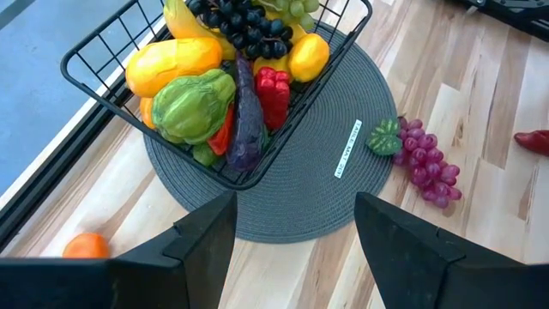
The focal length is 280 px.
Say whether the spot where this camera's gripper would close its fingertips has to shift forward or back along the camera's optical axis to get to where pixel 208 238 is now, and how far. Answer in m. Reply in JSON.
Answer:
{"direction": "back", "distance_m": 0.038}

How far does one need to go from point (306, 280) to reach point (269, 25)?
0.317m

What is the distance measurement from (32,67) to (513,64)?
1.793 metres

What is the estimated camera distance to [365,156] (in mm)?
400

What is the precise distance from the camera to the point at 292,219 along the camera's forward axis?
1.179 feet

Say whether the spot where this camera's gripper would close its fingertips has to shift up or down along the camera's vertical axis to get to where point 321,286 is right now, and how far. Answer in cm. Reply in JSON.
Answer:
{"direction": "down", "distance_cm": 13.9}

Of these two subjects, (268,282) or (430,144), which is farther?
(430,144)

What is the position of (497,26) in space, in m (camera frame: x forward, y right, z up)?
(0.523, 0.422, 0.249)

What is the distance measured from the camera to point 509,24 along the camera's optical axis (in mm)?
528

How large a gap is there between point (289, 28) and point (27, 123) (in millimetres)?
1401

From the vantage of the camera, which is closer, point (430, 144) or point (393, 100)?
point (430, 144)

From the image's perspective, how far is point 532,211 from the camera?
40.3 centimetres

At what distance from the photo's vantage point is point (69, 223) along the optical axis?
0.327 metres

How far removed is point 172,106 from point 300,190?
19.7 centimetres

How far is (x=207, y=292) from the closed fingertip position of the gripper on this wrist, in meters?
0.049

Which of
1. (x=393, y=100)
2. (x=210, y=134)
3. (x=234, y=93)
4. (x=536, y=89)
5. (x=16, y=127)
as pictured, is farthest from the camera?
(x=16, y=127)

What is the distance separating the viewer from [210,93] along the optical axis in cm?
27.4

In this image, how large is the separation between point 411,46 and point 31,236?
61.5 centimetres

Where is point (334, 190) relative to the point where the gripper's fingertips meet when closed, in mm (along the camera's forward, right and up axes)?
(269, 70, -26)

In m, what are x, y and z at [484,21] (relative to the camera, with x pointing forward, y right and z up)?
(0.524, 0.397, 0.260)

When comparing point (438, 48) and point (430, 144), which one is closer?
point (430, 144)

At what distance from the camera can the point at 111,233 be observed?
0.330 metres

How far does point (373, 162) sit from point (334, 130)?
0.238 ft

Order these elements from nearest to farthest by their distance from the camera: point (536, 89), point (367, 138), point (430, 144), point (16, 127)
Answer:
point (430, 144)
point (367, 138)
point (536, 89)
point (16, 127)

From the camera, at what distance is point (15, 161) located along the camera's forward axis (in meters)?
1.153

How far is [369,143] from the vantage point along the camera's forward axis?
1.290 ft

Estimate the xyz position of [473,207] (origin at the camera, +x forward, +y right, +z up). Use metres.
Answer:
(0.396, 0.284, -0.072)
